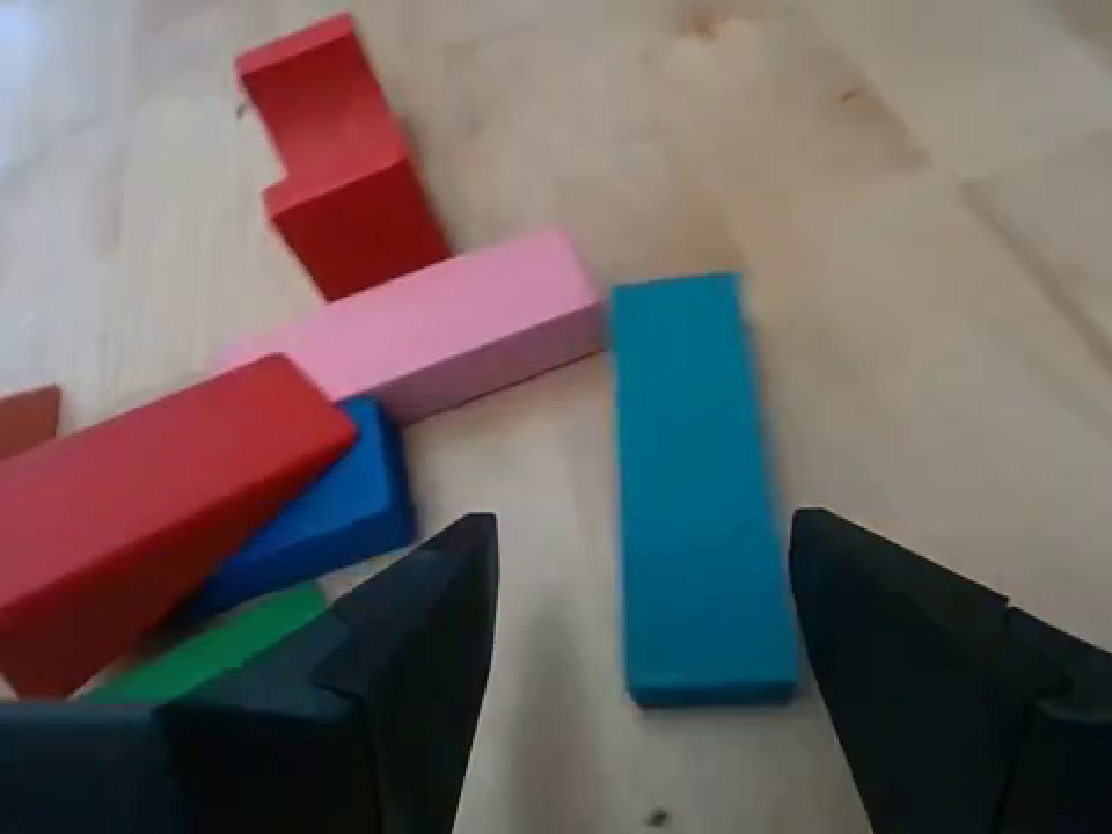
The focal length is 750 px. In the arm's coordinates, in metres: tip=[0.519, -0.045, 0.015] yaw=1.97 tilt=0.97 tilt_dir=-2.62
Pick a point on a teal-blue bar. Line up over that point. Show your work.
Teal-blue bar: at (696, 489)
Where the gripper would land: (651, 561)
Offset right in the picture ≈ 0.007 m
Offset up in the picture ≈ 0.012 m
Picture right, in the arm's axes = (cos(yaw), sin(yaw)) = (cos(1.97), sin(1.97)) = (-0.389, 0.921)
Picture up, in the arm's axes = (-sin(yaw), cos(yaw)) = (-0.921, -0.389)
Move = offset right × picture right + offset up × picture up = 0.007 × (-0.389, 0.921) + 0.012 × (-0.921, -0.389) = (-0.014, 0.002) m
Goal = tip + move = (0.519, -0.045) + (-0.014, 0.002) = (0.505, -0.043) m
Length of the move = √((-0.014)² + 0.002²) = 0.014 m
Already lined up (within 0.02 m)? 0.014 < 0.02, so yes
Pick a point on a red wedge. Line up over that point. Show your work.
Red wedge: at (114, 522)
Where the gripper would land: (651, 561)
Offset right in the picture ≈ -0.077 m
Offset up in the picture ≈ 0.004 m
Picture right, in the arm's axes = (cos(yaw), sin(yaw)) = (cos(1.97), sin(1.97)) = (-0.389, 0.921)
Picture up, in the arm's axes = (-sin(yaw), cos(yaw)) = (-0.921, -0.389)
Move = offset right × picture right + offset up × picture up = -0.077 × (-0.389, 0.921) + 0.004 × (-0.921, -0.389) = (0.026, -0.072) m
Goal = tip + move = (0.519, -0.045) + (0.026, -0.072) = (0.545, -0.117) m
Length of the move = √(0.026² + (-0.072)²) = 0.077 m
Already lined up (within 0.02 m)? 0.077 ≥ 0.02, so no
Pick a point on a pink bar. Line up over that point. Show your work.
Pink bar: at (441, 330)
Where the gripper would land: (651, 561)
Offset right in the picture ≈ -0.036 m
Offset up in the picture ≈ 0.049 m
Picture right, in the arm's axes = (cos(yaw), sin(yaw)) = (cos(1.97), sin(1.97)) = (-0.389, 0.921)
Picture up, in the arm's axes = (-sin(yaw), cos(yaw)) = (-0.921, -0.389)
Move = offset right × picture right + offset up × picture up = -0.036 × (-0.389, 0.921) + 0.049 × (-0.921, -0.389) = (-0.031, -0.052) m
Goal = tip + move = (0.519, -0.045) + (-0.031, -0.052) = (0.488, -0.097) m
Length of the move = √((-0.031)² + (-0.052)²) = 0.061 m
Already lined up (within 0.02 m)? 0.061 ≥ 0.02, so no
